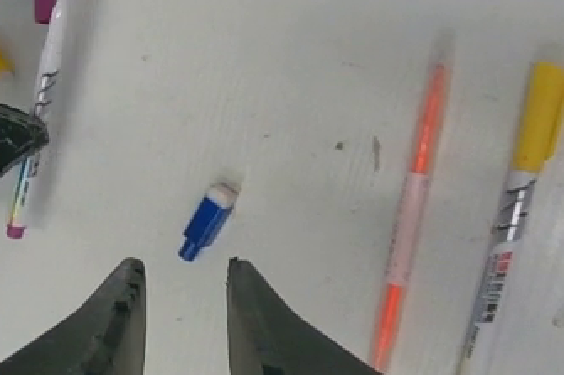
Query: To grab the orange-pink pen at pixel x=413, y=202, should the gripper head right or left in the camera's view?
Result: right
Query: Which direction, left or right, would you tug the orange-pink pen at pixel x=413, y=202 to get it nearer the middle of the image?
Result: left
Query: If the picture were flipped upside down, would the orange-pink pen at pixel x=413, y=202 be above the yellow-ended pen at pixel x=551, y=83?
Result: yes
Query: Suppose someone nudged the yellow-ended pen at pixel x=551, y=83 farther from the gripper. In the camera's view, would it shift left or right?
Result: right
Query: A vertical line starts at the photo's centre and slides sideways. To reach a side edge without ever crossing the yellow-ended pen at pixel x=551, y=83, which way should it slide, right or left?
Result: left
